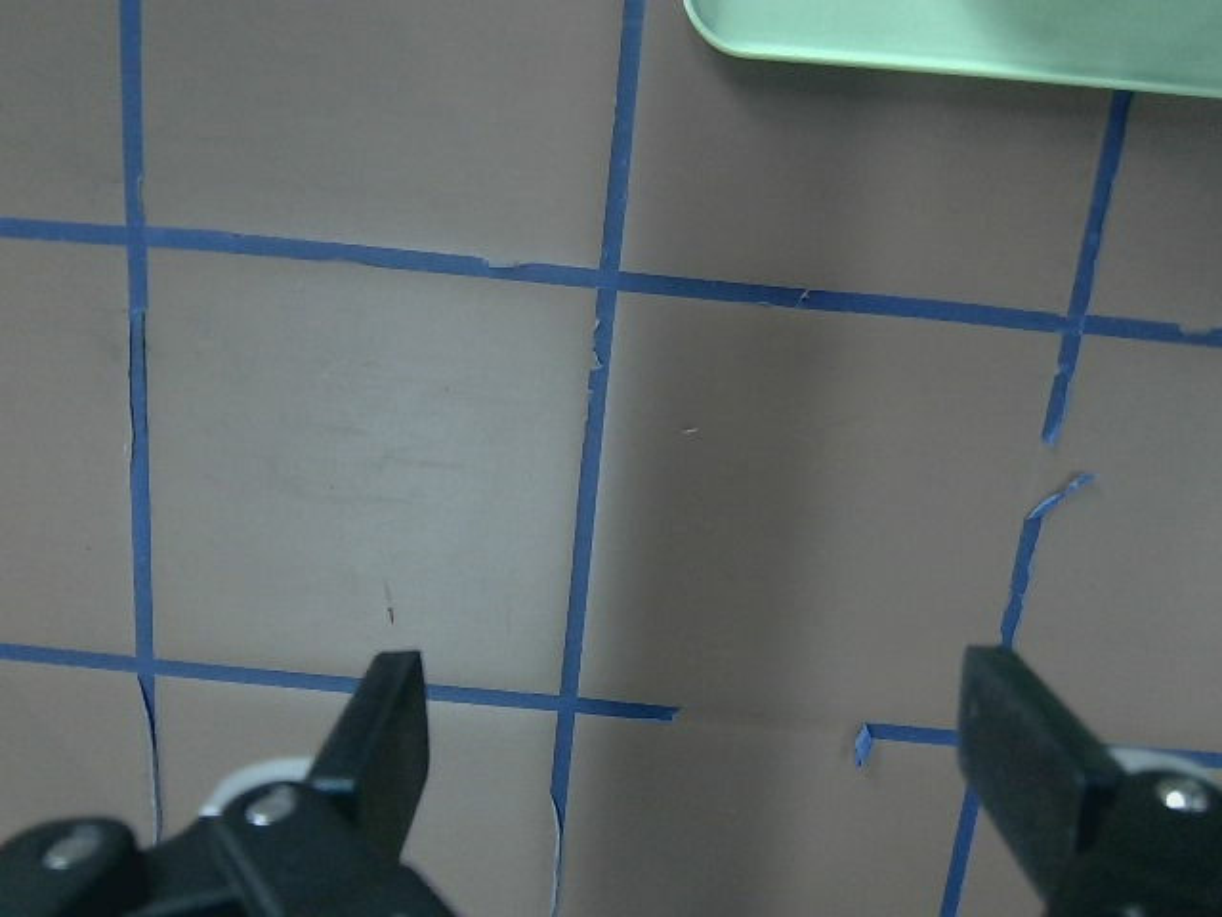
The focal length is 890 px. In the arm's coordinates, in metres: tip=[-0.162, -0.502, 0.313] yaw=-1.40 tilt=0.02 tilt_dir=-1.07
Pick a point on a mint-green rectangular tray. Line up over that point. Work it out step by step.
Mint-green rectangular tray: at (1156, 46)
Where the gripper would land: (653, 408)
Offset right in the picture ≈ 0.241 m
Offset up in the picture ≈ 0.170 m
Picture right, in the arm's axes = (cos(yaw), sin(yaw)) = (cos(-1.40), sin(-1.40)) = (0.170, -0.985)
Picture up, in the arm's axes = (-sin(yaw), cos(yaw)) = (0.985, 0.170)
Move = offset right × picture right + offset up × picture up = 0.241 × (0.170, -0.985) + 0.170 × (0.985, 0.170) = (0.208, -0.208) m
Target = tip + move = (-0.162, -0.502) + (0.208, -0.208) = (0.046, -0.710) m
Length of the move = √(0.208² + (-0.208)²) = 0.294 m
Lined up to begin with (within 0.02 m)? 0.294 ≥ 0.02, so no
